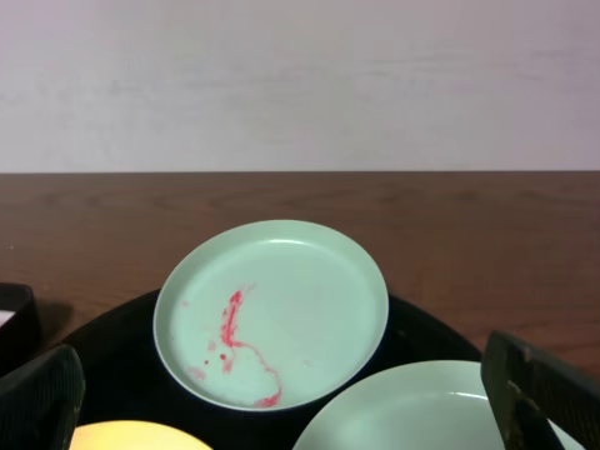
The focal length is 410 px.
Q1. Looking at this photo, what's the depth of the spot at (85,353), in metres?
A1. It's about 0.311 metres away.

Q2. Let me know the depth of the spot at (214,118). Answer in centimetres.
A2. It's about 58.9 centimetres away.

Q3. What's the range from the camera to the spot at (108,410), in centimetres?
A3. Depth: 27.1 centimetres.

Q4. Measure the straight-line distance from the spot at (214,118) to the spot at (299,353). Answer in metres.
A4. About 0.405 metres apart.

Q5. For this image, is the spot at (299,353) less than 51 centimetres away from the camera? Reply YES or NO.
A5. YES

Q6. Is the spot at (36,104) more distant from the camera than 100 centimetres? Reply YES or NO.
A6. NO

